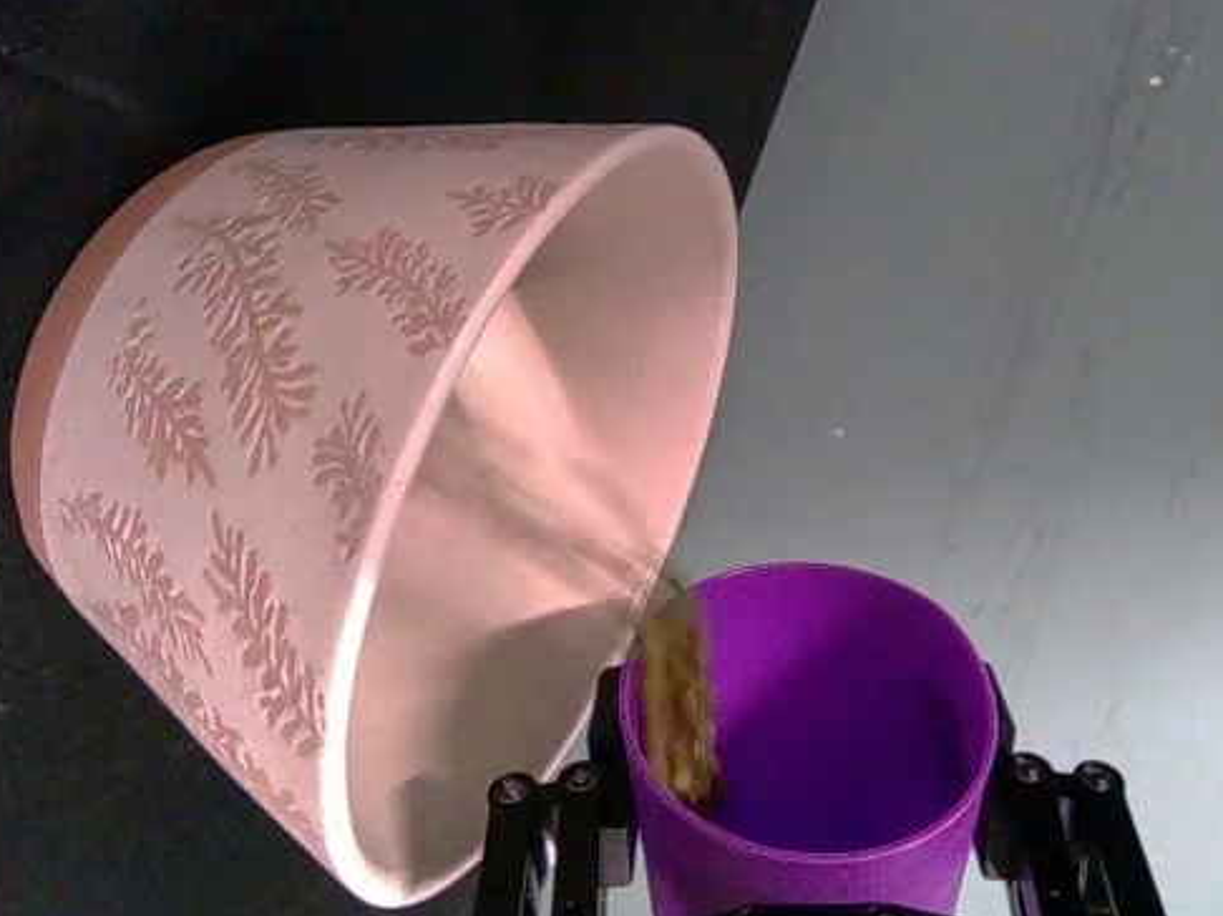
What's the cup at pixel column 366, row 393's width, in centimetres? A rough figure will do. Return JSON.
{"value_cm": 13}
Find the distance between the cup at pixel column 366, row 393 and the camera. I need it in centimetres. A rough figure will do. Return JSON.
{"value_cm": 12}
